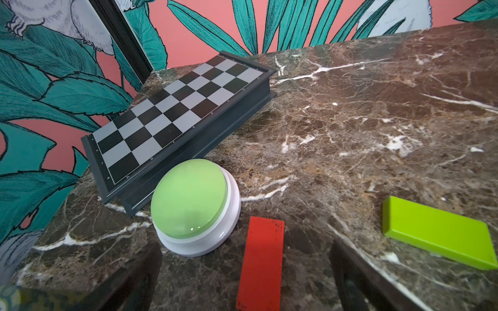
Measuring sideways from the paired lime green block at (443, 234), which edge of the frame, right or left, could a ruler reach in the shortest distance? Right.
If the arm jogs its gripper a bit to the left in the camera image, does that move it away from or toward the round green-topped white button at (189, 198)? Toward.
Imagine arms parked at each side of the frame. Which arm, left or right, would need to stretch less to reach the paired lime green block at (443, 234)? Right.
